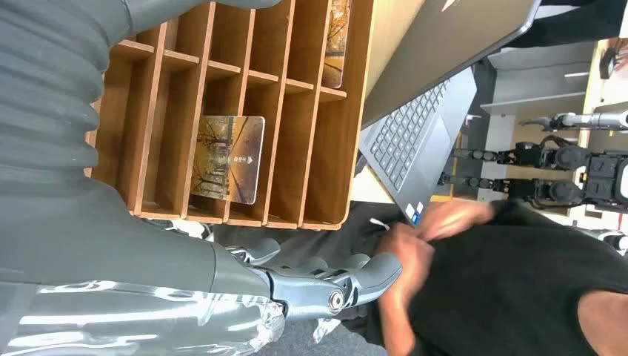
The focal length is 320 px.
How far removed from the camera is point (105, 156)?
21.7 cm

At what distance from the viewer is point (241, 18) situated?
0.214 metres

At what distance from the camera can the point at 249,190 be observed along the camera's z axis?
0.201m

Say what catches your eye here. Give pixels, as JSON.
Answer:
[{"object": "card", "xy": [229, 157]}, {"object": "wooden organizer", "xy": [311, 148]}]

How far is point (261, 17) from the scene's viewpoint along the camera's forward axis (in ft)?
0.784
